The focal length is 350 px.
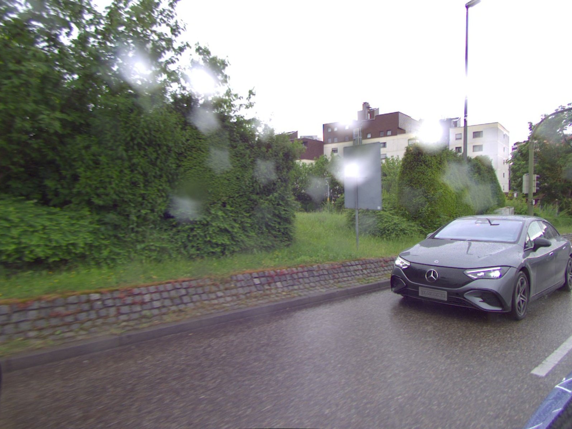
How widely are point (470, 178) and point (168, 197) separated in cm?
1311

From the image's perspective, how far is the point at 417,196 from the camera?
39.6ft

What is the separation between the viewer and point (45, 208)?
5.72 m

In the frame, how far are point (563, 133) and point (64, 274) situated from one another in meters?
34.2

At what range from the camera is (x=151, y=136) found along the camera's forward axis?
21.0 feet

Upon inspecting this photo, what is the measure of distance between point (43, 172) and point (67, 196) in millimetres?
539

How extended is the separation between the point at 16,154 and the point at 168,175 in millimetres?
2595

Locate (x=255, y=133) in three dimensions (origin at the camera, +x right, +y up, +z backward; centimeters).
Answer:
(-75, 191, -868)

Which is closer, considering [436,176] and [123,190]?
[123,190]

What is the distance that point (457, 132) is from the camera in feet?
248

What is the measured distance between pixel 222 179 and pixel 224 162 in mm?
400

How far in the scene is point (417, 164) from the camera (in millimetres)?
12333

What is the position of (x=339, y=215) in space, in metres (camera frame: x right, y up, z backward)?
(2.13, -0.02, -14.31)

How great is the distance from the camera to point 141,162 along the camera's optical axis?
250 inches

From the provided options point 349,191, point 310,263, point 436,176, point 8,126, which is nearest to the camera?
point 8,126

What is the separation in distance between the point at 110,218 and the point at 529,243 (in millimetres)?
6864

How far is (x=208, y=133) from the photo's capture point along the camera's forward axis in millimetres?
7666

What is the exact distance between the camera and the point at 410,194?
480 inches

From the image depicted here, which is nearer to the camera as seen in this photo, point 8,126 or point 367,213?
point 8,126

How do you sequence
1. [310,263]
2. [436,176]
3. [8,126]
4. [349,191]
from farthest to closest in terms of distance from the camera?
[436,176] → [349,191] → [310,263] → [8,126]

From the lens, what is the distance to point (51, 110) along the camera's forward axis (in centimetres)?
614

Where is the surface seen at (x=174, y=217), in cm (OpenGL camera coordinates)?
(-223, -6, -708)

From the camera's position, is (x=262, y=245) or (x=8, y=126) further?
(x=262, y=245)
